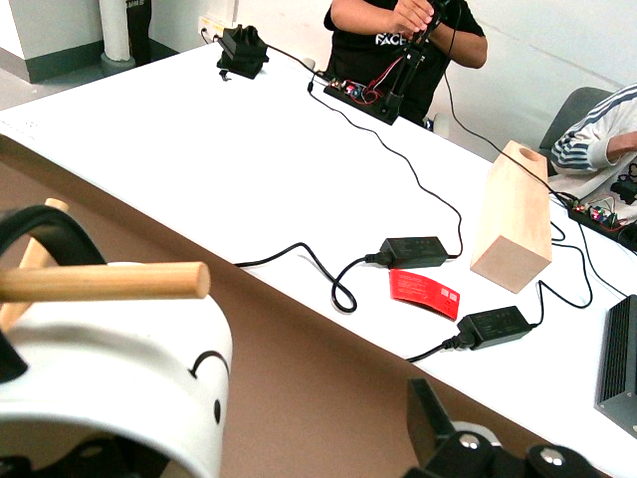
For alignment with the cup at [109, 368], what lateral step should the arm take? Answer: Left 5.1 cm.
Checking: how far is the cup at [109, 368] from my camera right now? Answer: 11.1 cm.
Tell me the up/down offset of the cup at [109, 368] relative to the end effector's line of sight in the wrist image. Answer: Up 3.0 cm.
